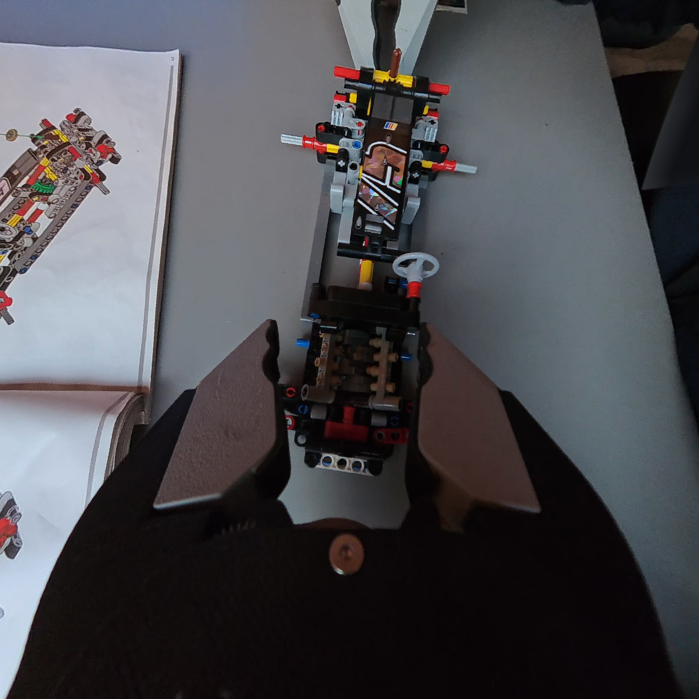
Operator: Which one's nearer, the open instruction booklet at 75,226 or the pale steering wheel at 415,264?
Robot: That's the pale steering wheel.
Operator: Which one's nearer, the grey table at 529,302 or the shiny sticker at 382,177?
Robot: That's the shiny sticker.
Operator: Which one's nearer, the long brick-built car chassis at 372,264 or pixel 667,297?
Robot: That's the long brick-built car chassis at 372,264.
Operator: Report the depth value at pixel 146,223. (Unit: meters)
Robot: Somewhere near 0.191 meters.
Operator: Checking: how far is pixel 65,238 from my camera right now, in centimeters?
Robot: It's 18.5 centimeters away.
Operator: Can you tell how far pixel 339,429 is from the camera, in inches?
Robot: Maybe 6.0 inches.
